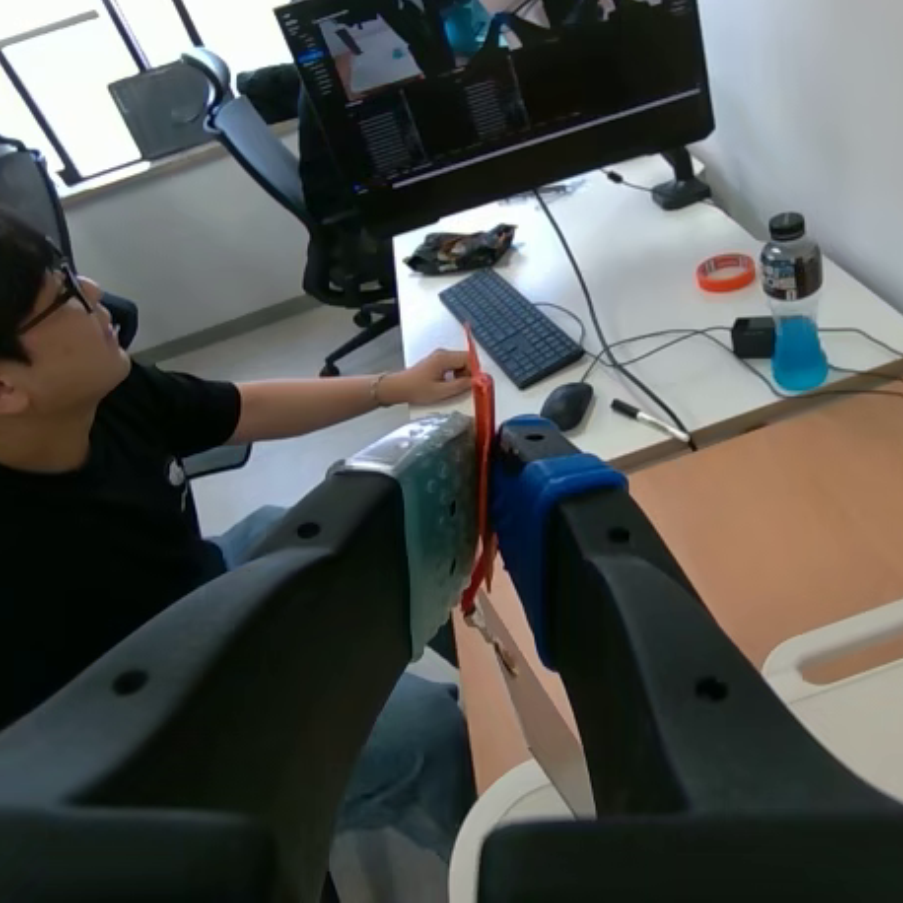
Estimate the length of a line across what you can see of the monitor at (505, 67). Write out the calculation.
Actual size ≈ 59.9 cm
Opposite edges: (323, 124), (696, 9)
Size in the image = √((696 − 323)² + (124 − 9)²) = 390 px
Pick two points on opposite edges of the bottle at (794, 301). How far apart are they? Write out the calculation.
Actual size ≈ 5.5 cm
Opposite edges: (769, 303), (817, 301)
Size in the image = √((817 − 769)² + (303 − 301)²) = 48 px
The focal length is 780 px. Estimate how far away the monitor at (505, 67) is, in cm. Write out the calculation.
Distance from the camera = focal length × actual size ÷ size in the image = 780 × 59.9 ÷ 390 = 119.8 cm
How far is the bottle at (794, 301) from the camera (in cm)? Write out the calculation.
Distance from the camera = focal length × actual size ÷ size in the image = 780 × 5.5 ÷ 48 = 89.4 cm
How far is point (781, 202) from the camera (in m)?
1.36
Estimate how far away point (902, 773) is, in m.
0.39
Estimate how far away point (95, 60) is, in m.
2.88
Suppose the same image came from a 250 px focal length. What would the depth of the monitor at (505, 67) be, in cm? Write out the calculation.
Distance from the camera = focal length × actual size ÷ size in the image = 250 × 59.9 ÷ 390 = 38.4 cm
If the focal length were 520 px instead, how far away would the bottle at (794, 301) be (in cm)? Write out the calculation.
Distance from the camera = focal length × actual size ÷ size in the image = 520 × 5.5 ÷ 48 = 59.6 cm
